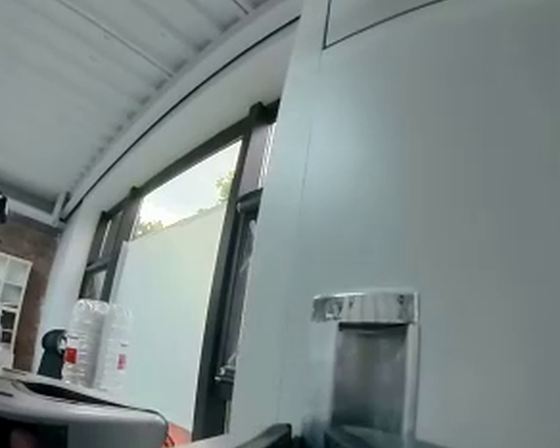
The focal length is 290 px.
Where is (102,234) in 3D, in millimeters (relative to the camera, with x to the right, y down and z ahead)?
(-1940, 61, 2970)

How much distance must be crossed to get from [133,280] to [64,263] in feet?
4.466

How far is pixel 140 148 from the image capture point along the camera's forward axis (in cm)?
212.8

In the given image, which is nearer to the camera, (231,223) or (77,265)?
(231,223)

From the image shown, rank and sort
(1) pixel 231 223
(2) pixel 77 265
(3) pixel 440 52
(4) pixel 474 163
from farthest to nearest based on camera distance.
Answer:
(2) pixel 77 265, (1) pixel 231 223, (3) pixel 440 52, (4) pixel 474 163

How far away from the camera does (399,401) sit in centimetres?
8.6

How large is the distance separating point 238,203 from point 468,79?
4.229 ft

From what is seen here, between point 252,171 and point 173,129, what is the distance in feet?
2.725

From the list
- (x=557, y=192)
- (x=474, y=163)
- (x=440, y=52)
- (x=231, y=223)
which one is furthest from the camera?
(x=231, y=223)

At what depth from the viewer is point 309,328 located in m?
0.116

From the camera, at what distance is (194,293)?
1.465 meters

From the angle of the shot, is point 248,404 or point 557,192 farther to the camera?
point 248,404

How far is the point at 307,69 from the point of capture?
19.4cm

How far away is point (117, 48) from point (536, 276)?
2261 mm

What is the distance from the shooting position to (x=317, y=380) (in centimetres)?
10.5

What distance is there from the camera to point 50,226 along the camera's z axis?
3.205 m

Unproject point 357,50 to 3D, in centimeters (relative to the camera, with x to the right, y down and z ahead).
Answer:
(4.6, -11.1, 17.0)

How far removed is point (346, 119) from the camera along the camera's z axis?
15.0 cm

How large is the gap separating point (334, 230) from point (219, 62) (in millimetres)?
1746

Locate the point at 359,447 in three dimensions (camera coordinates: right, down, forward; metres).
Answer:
(0.023, 0.066, 0.068)

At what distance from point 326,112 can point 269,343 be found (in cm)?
12.8

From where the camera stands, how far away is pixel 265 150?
1.552 m

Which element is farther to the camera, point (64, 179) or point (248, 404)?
point (64, 179)
